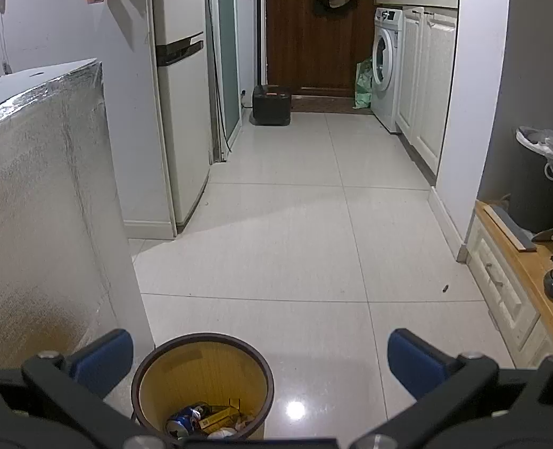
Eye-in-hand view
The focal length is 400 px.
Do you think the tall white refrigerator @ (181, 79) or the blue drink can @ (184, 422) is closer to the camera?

blue drink can

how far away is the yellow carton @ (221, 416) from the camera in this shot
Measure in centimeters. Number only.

73

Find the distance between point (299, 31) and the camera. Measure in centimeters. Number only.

289

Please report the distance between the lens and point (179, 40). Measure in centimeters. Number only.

124

